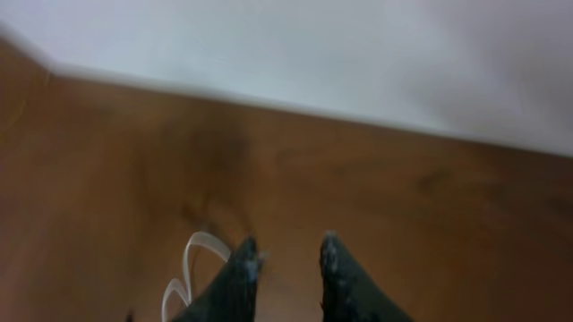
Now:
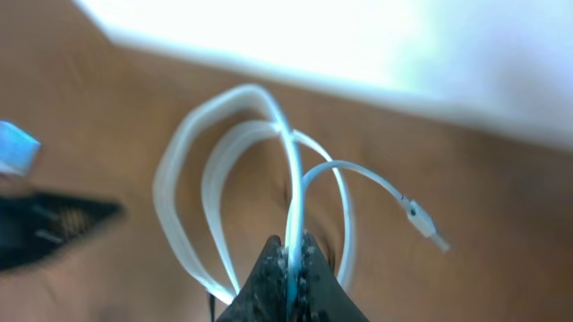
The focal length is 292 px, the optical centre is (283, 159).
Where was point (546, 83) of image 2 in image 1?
[424, 86]
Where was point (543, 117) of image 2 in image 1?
[440, 118]
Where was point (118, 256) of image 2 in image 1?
[54, 286]
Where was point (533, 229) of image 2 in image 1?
[433, 229]
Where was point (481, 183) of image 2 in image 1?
[386, 187]
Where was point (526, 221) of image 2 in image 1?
[427, 221]
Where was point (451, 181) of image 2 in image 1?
[359, 187]
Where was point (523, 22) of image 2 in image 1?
[376, 33]
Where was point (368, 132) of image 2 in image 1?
[284, 146]
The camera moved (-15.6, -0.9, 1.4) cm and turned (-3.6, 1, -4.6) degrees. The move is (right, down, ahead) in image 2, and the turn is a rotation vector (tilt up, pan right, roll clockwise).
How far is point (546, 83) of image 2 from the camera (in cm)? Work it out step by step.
Match in image 1: (424, 86)
Lens distortion: small
Corrected for the turn = (424, 86) rotated by (3.6, -1, 4.6) degrees = (426, 78)
Shift in x = 426 − 546 = -120 px
Pixels from centre = 426 − 283 = 143 px
Depth = (focal length × move right − pixels from centre × move ahead) ÷ shift = (292 × (-15.6) − 143 × 1.4) ÷ (-120) = (-4555.2 − 200.2) ÷ (-120) = -4755.4 ÷ (-120) = 39.6 cm
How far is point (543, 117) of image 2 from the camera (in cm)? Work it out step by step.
Match in image 1: (440, 118)
Lens distortion: small
Corrected for the turn = (440, 118) rotated by (3.6, -1, 4.6) degrees = (438, 112)
Shift in x = 438 − 543 = -105 px
Pixels from centre = 438 − 283 = 155 px
Depth = (focal length × move right − pixels from centre × move ahead) ÷ shift = (292 × (-15.6) − 155 × 1.4) ÷ (-105) = (-4555.2 − 217) ÷ (-105) = -4772.2 ÷ (-105) = 45.4 cm
